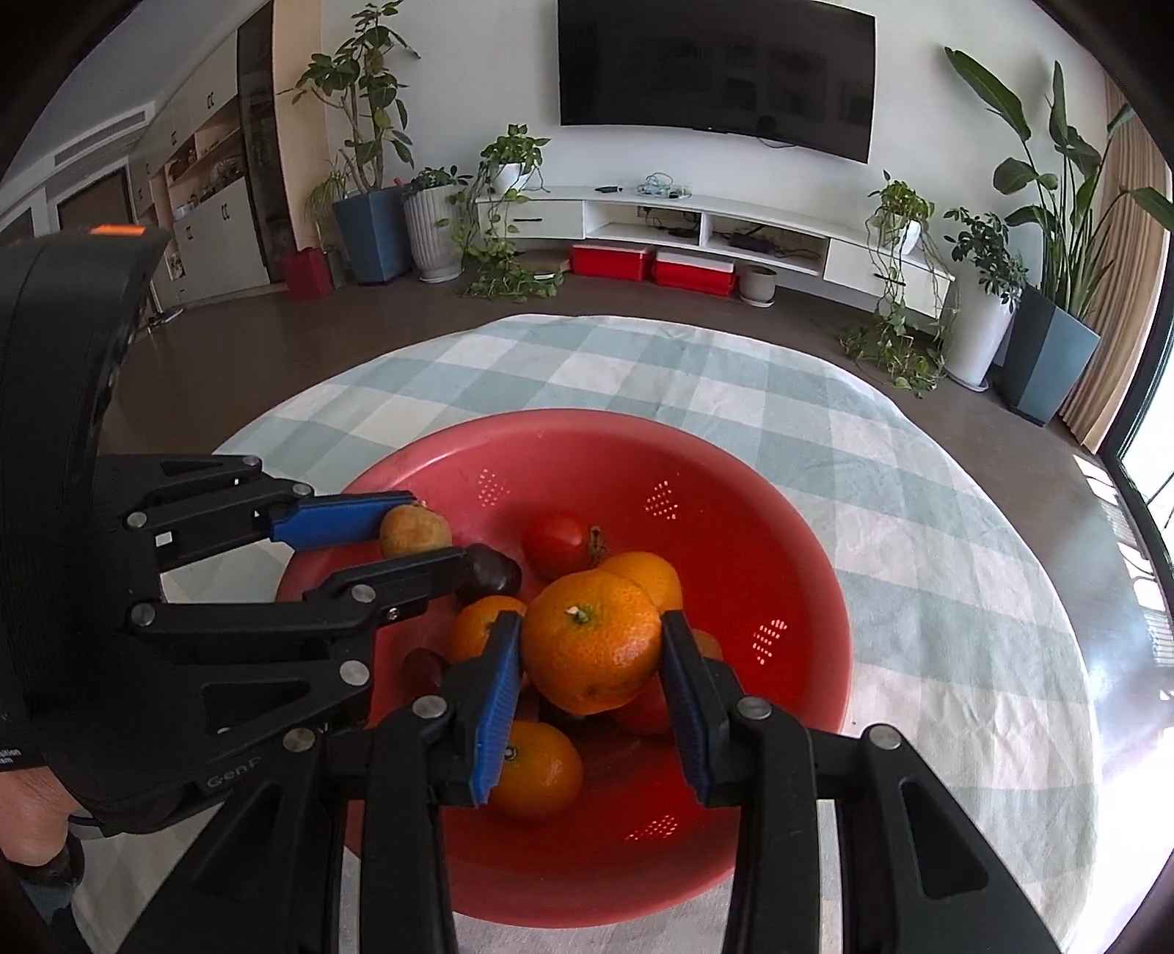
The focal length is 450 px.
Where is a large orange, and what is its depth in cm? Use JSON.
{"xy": [593, 627], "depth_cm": 10.8}
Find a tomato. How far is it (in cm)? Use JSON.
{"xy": [560, 544], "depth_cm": 19.0}
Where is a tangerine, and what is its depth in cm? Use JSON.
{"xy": [540, 783], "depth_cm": 11.3}
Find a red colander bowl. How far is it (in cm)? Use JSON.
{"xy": [633, 849], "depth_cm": 9.4}
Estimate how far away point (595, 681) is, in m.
0.105
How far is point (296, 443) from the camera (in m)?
0.278
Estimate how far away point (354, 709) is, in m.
0.082
